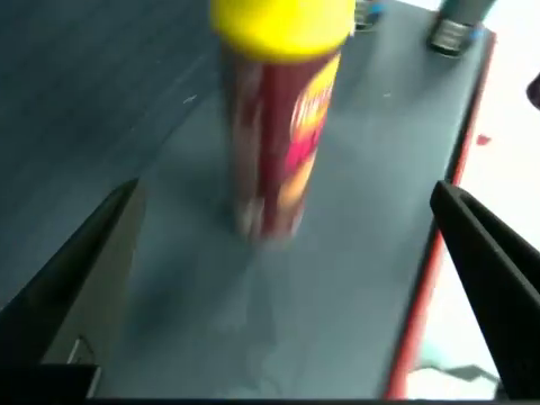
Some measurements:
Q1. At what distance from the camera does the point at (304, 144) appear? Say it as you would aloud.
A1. Twenty-three centimetres

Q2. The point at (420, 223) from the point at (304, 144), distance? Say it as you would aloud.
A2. Eighteen centimetres

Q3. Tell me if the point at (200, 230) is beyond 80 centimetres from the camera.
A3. No

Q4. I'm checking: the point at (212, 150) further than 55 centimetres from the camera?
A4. No

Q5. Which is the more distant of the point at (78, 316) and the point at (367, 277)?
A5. The point at (367, 277)

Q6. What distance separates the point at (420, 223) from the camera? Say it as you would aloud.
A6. Thirty-six centimetres

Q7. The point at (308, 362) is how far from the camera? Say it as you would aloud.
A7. Twenty-nine centimetres

